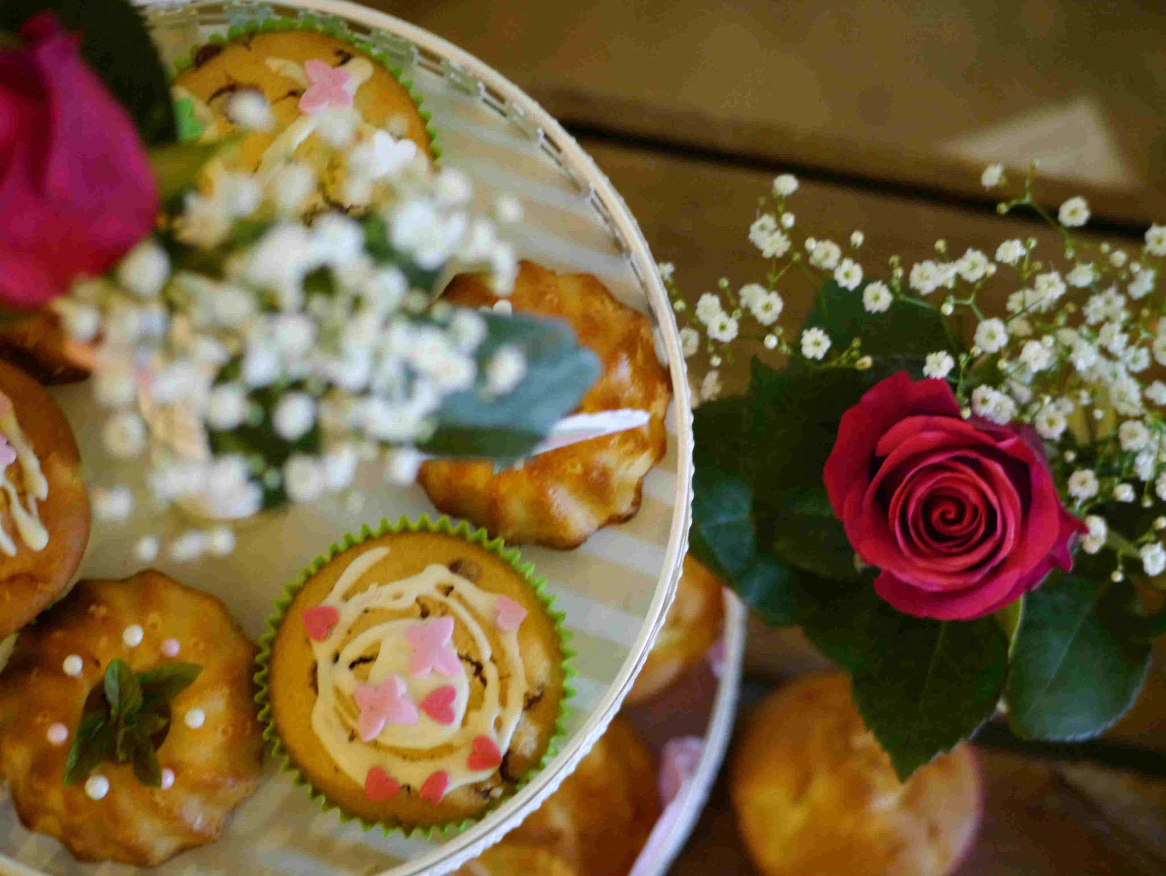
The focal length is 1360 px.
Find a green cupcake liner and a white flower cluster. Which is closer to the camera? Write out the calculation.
Green cupcake liner: pixel (359, 540), depth ≈ 33.5 cm
White flower cluster: pixel (288, 331), depth ≈ 20.9 cm
Compare the depths: 20.9 < 33.5
Answer: white flower cluster
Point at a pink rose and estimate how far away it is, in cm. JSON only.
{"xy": [944, 500], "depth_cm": 28.5}
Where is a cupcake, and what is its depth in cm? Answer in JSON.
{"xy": [414, 675], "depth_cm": 31.1}
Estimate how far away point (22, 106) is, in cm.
21.2
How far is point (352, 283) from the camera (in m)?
0.218
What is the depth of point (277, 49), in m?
0.344
